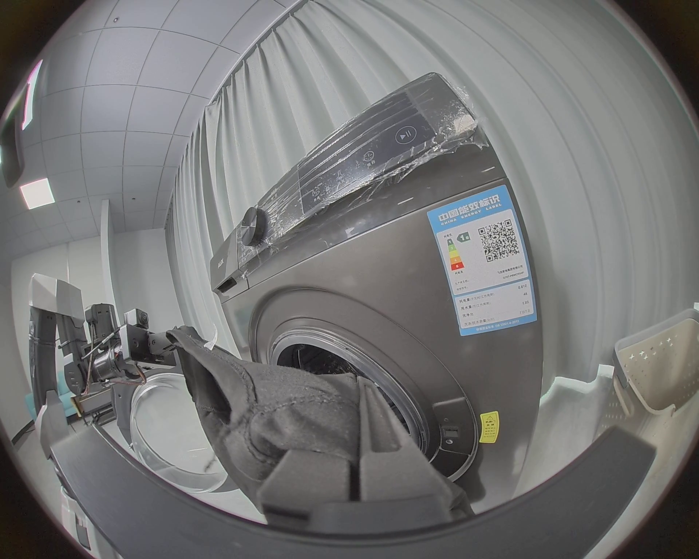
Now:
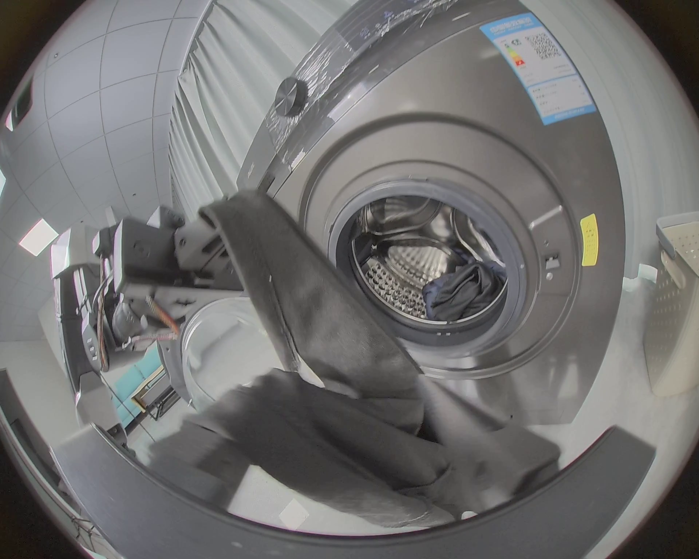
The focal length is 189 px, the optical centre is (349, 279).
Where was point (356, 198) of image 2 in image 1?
[293, 335]
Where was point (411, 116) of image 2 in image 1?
[340, 293]
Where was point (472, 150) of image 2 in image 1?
[387, 337]
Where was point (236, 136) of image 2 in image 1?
[236, 193]
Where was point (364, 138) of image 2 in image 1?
[303, 292]
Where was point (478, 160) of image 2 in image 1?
[392, 346]
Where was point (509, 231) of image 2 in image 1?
[413, 405]
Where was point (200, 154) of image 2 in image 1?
[202, 192]
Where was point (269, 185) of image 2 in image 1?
[232, 285]
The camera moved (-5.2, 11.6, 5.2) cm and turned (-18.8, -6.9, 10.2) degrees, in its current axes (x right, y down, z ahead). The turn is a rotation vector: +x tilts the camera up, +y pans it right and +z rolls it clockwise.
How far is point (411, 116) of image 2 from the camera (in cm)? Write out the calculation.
Match in image 1: (340, 293)
Lens distortion: too large to triangulate
Depth by eye ≈ 15.2 cm
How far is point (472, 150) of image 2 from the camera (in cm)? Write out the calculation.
Match in image 1: (387, 337)
Lens distortion: too large to triangulate
Depth by eye ≈ 14.4 cm
